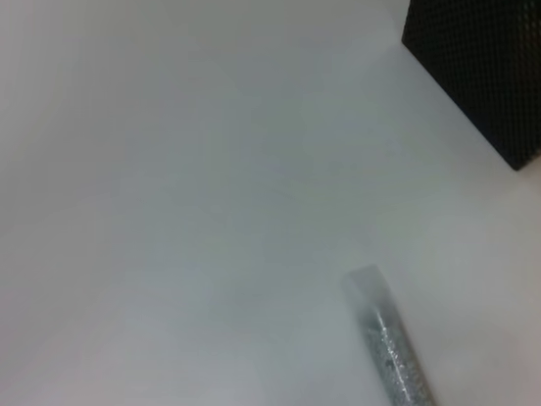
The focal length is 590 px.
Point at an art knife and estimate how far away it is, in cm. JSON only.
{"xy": [397, 367], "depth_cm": 20.0}
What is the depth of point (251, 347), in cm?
21.0
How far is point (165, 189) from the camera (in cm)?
22.7
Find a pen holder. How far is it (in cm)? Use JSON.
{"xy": [519, 62], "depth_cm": 18.3}
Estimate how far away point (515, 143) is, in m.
0.214
